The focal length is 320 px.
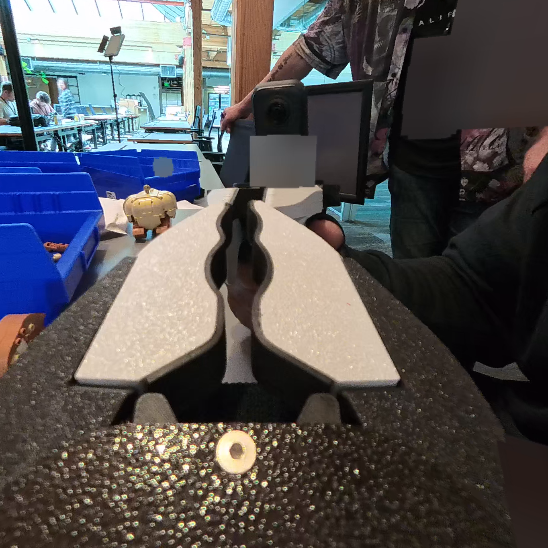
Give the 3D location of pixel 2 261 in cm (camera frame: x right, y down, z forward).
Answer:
(-21.1, -1.0, 23.0)

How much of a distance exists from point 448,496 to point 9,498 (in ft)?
0.198

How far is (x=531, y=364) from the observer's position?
0.314 meters

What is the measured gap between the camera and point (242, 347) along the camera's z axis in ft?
0.927

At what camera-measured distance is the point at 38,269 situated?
24.3cm

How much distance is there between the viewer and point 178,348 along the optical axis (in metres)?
0.069

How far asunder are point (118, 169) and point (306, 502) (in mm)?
869

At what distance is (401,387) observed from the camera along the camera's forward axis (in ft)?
0.225

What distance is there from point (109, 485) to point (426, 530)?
4.3cm

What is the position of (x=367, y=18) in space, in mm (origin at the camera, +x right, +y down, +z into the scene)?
(215, -600, 708)

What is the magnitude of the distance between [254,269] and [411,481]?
2.65 inches

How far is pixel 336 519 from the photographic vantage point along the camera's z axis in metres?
0.048

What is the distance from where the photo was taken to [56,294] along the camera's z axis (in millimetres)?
261

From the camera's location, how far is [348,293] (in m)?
0.087

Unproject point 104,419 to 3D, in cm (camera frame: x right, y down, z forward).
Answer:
(-3.0, 2.5, 5.7)

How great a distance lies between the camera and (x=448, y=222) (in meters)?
0.822
